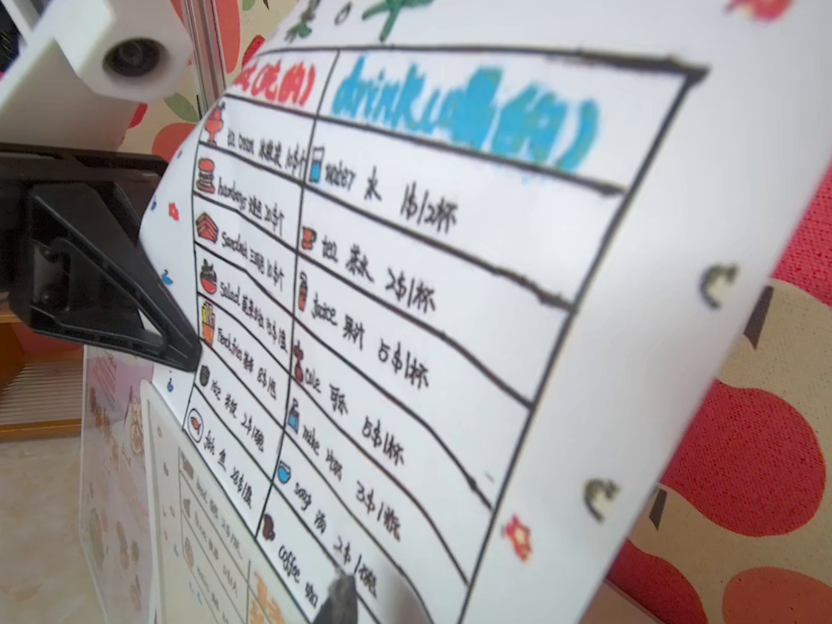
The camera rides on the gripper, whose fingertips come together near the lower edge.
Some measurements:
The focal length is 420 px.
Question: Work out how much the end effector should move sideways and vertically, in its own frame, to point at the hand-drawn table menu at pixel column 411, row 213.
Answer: It's 0.004 m to the left and 0.075 m up.

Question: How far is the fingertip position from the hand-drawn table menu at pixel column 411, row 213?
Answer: Looks like 0.080 m.

